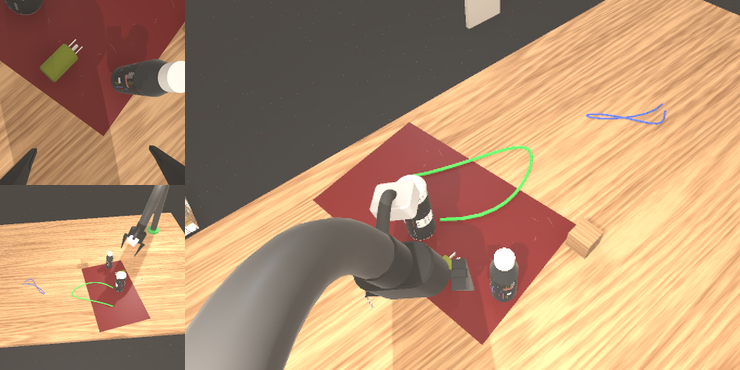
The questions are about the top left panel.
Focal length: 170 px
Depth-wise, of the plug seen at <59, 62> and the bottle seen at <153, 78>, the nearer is the bottle.
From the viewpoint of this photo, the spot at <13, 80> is 23 centimeters away.
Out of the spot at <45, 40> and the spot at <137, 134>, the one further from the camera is the spot at <137, 134>.
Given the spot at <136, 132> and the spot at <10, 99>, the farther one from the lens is the spot at <136, 132>.
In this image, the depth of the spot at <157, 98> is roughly 30 centimeters.
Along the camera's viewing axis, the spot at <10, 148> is 24 centimeters out.
